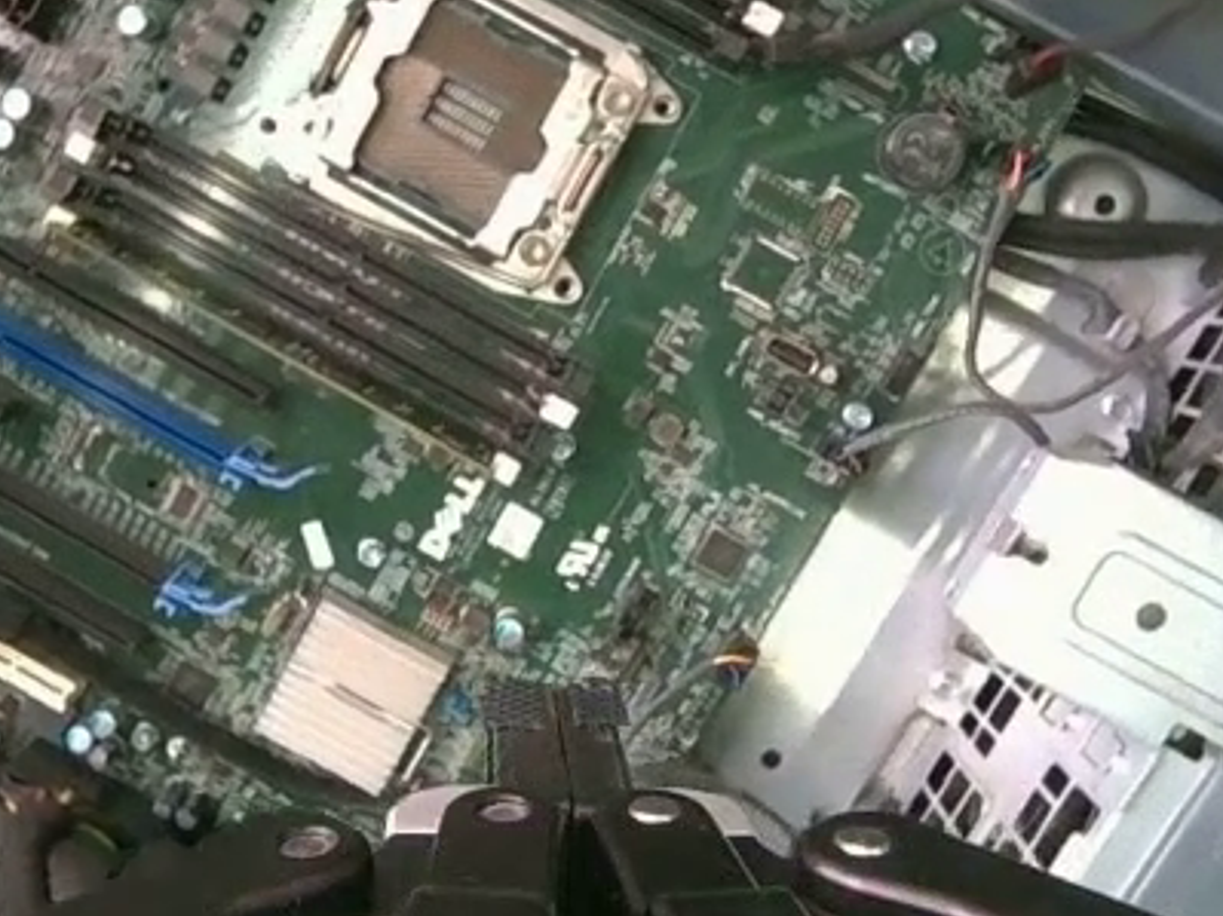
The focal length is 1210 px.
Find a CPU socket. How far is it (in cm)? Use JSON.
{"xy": [467, 117], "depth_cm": 33.3}
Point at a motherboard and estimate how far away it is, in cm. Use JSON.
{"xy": [369, 317], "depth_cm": 33.9}
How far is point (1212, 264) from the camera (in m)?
0.338
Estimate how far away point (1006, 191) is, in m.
0.313
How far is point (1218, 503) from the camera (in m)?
0.281
